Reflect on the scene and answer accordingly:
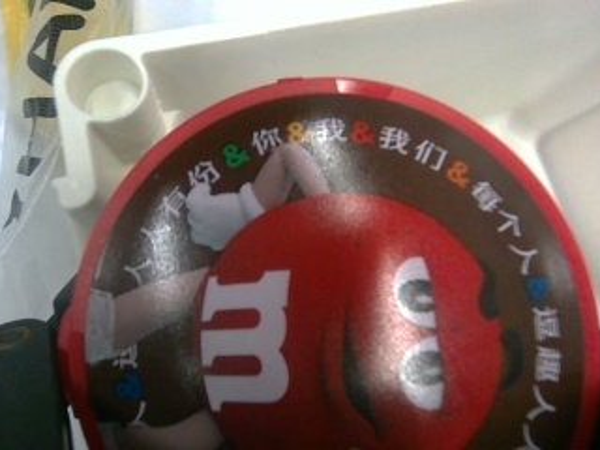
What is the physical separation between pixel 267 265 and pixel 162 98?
0.06m

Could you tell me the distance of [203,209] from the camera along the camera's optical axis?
63mm

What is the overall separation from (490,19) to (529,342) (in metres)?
0.09

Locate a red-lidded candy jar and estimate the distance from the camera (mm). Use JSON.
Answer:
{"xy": [334, 282], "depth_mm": 63}

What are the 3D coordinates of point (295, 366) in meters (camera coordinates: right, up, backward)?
(-0.001, -0.021, -0.061)

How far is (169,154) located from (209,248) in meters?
0.02

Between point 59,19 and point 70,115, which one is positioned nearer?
point 70,115

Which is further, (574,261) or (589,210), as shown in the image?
(589,210)

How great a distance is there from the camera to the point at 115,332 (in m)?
0.06

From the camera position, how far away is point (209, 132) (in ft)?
0.21

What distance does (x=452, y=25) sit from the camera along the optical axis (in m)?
0.11

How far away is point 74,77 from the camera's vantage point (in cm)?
8.1

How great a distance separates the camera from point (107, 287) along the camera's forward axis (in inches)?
2.37

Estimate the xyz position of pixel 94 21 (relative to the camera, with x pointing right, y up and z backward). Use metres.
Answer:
(-0.063, 0.062, -0.118)

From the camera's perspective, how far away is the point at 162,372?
5.9 centimetres

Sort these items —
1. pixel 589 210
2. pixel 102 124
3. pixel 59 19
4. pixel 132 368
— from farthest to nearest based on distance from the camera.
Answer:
pixel 589 210, pixel 59 19, pixel 102 124, pixel 132 368

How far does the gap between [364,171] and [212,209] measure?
25mm

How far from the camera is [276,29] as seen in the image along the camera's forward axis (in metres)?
0.09
